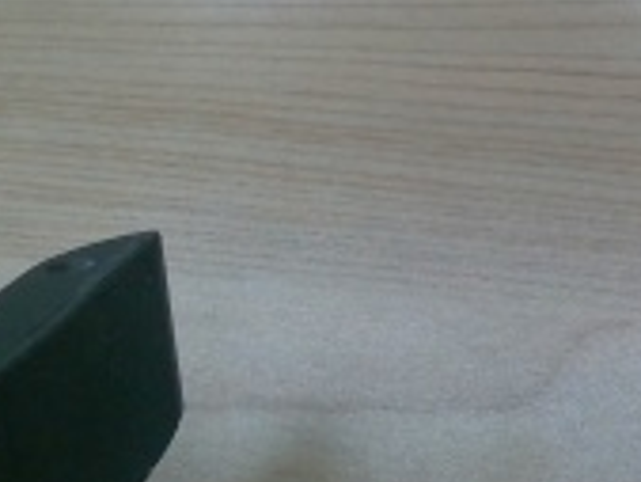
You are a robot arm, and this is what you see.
(1) If I'm looking through this camera, how far away is the spot at 221,108? (in cm) Reply in plain English.
Solution: The range from the camera to the spot at 221,108 is 14.1 centimetres.
(2) Is it more than 9.7 centimetres from the camera to the spot at 544,66? True or false?
Solution: true
(3) Judging from the image, how far is the spot at 62,244 from the spot at 635,419? (in cm) Reply in plain English.
Solution: The Euclidean distance from the spot at 62,244 to the spot at 635,419 measures 9.0 centimetres.
